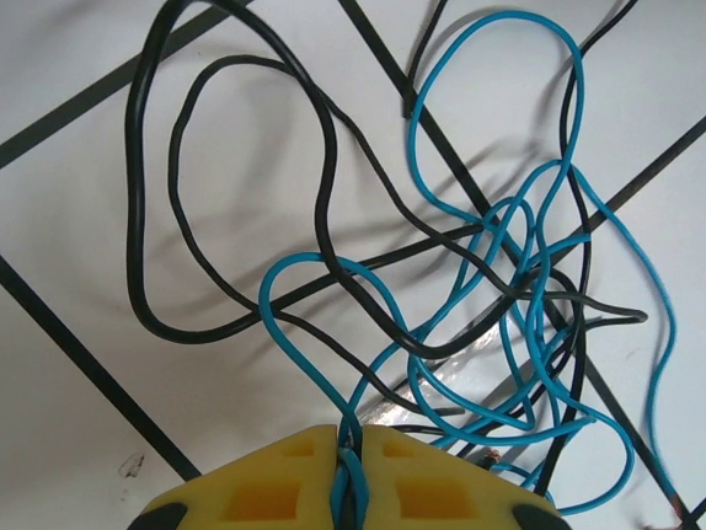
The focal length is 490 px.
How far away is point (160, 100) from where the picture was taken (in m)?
0.108

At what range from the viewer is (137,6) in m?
0.106

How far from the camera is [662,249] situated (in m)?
0.148

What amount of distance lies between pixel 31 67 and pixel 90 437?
8.1 centimetres

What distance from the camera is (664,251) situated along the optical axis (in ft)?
0.485

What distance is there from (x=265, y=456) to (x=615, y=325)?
11.5 centimetres

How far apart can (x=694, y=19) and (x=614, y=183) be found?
0.056 m

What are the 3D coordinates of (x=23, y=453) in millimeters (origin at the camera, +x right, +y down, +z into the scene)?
(-72, 41, 103)

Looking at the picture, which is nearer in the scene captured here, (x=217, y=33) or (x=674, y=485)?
(x=217, y=33)

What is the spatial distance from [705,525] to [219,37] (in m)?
0.204

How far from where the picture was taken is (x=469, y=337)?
0.128 metres

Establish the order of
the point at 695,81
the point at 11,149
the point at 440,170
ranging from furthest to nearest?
1. the point at 695,81
2. the point at 440,170
3. the point at 11,149

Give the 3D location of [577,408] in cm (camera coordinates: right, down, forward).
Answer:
(6.2, 4.0, 13.4)

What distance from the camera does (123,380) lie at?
0.108 meters

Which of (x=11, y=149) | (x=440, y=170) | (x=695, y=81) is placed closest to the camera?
(x=11, y=149)

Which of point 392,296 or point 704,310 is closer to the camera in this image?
point 392,296

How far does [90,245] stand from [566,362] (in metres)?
0.126

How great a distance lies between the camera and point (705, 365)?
0.506ft

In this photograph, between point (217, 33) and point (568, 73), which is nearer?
point (217, 33)

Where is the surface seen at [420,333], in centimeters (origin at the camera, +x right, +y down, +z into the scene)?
(1.7, 1.8, 12.7)

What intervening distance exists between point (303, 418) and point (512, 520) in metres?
0.068

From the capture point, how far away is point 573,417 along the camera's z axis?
139mm

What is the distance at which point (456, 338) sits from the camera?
130mm
